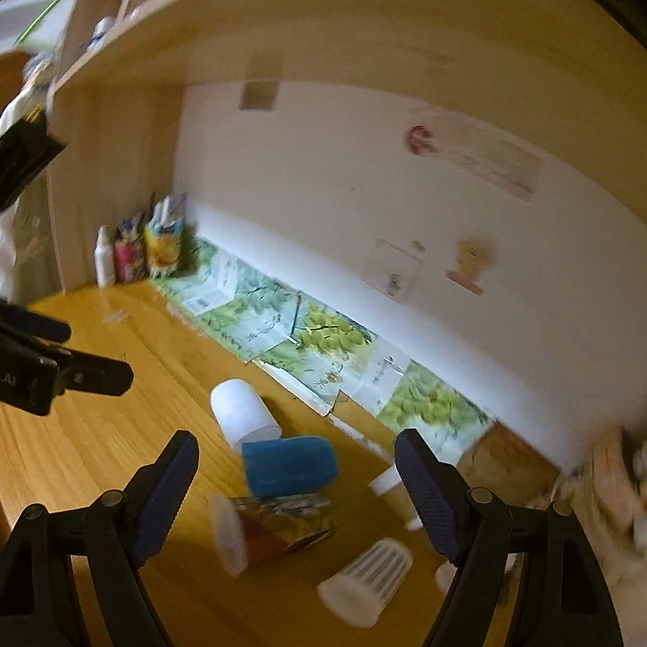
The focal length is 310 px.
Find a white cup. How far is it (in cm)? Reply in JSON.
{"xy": [244, 418], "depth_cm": 35.2}
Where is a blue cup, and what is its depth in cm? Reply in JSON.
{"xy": [302, 464], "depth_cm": 32.5}
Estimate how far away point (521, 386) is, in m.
0.323
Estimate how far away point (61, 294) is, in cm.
52.7
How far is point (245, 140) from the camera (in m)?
0.431
